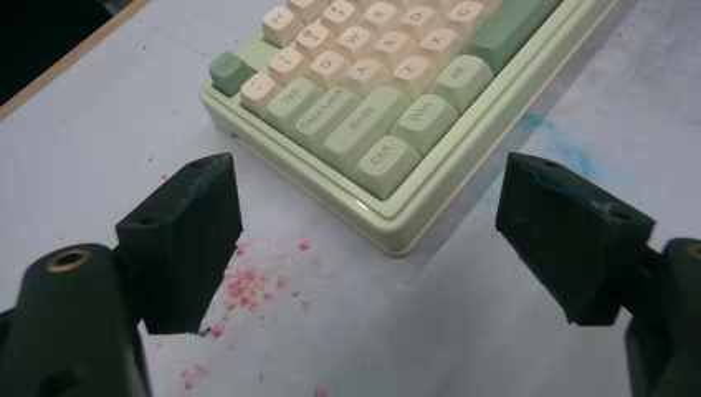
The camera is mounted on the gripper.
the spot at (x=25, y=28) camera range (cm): 124.9
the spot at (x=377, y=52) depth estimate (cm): 16.0
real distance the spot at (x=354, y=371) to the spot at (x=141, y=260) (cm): 8.4
